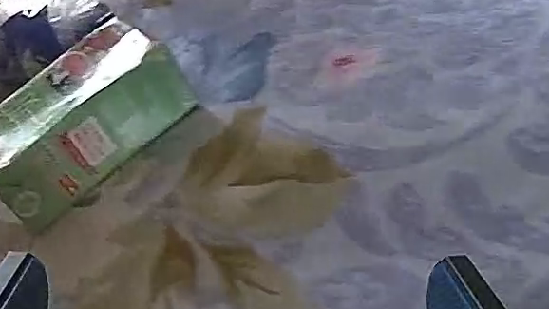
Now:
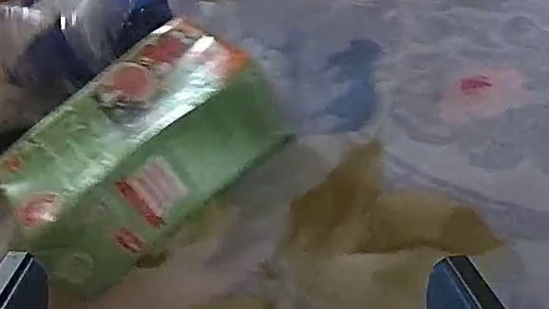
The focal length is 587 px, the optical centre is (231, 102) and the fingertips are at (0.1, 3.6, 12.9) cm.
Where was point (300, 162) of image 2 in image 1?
[202, 124]
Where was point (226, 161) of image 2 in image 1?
[147, 125]
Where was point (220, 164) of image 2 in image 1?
[143, 127]
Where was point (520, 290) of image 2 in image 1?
[357, 209]
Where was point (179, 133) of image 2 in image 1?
[109, 101]
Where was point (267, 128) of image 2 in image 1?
[180, 100]
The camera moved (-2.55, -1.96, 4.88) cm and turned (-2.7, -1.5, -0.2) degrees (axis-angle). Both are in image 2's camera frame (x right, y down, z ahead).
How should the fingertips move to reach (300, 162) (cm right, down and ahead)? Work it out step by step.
Match in image 1: (202, 124)
Lens distortion: small
Without the rotation = (202, 124) rotated by (2.7, 1.5, 0.2) degrees = (217, 96)
Shift in x = 217 - 300 = -83 px
Pixels from centre = 217 - 231 = -14 px
Depth = (focal length * move right - pixels from centre * move ahead) / shift = (587 * (-2.55) - (-14) * 4.88) / (-83) = (-1496.85 - (-68.32)) / (-83) = -1428.53 / (-83) = 17.2 cm
Right of the camera = (x - centre x) * depth / focal length = (300 - 231) * 17.2 / 587 = 2.0 cm
Down from the camera = (y - centre y) * depth / focal length = (162 - 102) * 17.2 / 587 = 1.8 cm
From the fingertips = (right, down, depth) - fingertips = (2.0, 1.8, 17.2) - (0.1, 3.6, 12.9) = (1.9, -1.8, 4.3) cm
Would closing now pinch that exact spot? no
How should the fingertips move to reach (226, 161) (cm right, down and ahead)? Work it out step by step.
Match in image 1: (147, 125)
Lens distortion: small
Without the rotation = (147, 125) rotated by (2.7, 1.5, 0.2) degrees = (163, 97)
Shift in y = 97 - 161 = -64 px
Pixels from centre = 97 - 102 = -5 px
Depth = (focal length * move down - pixels from centre * move ahead) / shift = (587 * (-1.96) - (-5) * 4.88) / (-64) = (-1150.52 - (-24.4)) / (-64) = -1126.12 / (-64) = 17.6 cm
Right of the camera = (x - centre x) * depth / focal length = (226 - 231) * 17.6 / 587 = -0.1 cm
Down from the camera = (y - centre y) * depth / focal length = (161 - 102) * 17.6 / 587 = 1.8 cm
From the fingertips = (right, down, depth) - fingertips = (-0.1, 1.8, 17.6) - (0.1, 3.6, 12.9) = (-0.2, -1.8, 4.7) cm
Would closing now pinch that exact spot? no
